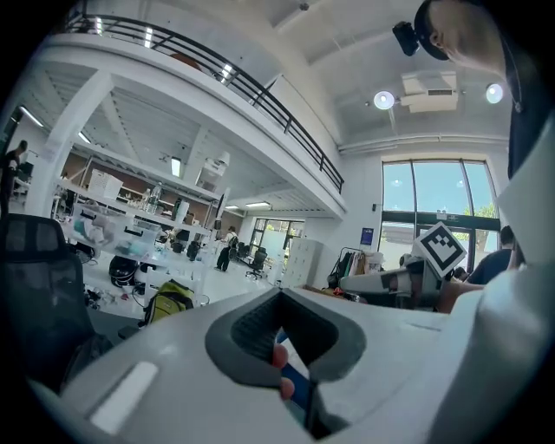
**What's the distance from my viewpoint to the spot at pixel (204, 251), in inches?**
~51.8 in

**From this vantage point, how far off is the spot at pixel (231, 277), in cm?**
~378.8 cm

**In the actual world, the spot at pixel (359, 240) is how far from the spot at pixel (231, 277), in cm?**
~381.8 cm

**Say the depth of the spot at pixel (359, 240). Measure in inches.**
~119.6 in

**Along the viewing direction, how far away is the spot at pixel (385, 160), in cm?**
~309.4 cm

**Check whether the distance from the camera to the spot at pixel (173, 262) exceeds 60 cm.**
yep

